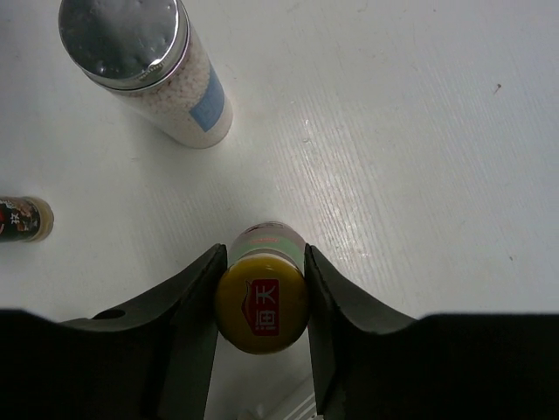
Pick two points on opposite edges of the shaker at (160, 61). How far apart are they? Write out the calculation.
Physical size ≈ 5.5 cm
Endpoints: (106, 88), (200, 42)
Apparent size = sqrt((200 - 106)^2 + (88 - 42)^2) = 105 px
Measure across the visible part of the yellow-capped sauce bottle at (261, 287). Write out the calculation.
Physical size ≈ 3.0 cm
Endpoints: (217, 290), (305, 286)
Apparent size = sqrt((305 - 217)^2 + (290 - 286)^2) = 88 px
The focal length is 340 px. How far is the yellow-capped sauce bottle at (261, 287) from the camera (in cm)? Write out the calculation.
Distance = focal length * physical size / apparent size = 340 * 3.0 / 88 = 11.6 cm
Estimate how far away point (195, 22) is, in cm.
30.5
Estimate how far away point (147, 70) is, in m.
0.16
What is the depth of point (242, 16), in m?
0.30
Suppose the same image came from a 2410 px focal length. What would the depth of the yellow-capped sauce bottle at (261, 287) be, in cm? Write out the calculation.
Distance = focal length * physical size / apparent size = 2410 * 3.0 / 88 = 82.2 cm
